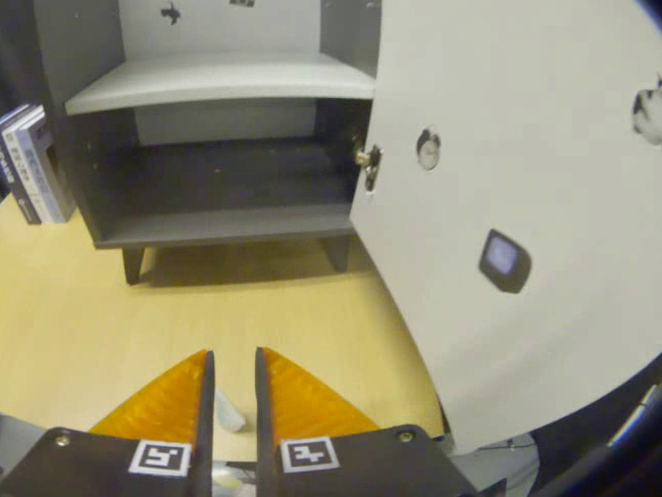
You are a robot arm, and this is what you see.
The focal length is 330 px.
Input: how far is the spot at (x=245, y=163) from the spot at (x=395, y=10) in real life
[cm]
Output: 36.4
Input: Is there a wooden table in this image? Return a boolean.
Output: True
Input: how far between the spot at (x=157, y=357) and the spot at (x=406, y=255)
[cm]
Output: 31.5
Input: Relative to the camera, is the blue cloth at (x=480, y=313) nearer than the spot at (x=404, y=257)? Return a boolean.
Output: Not in this picture
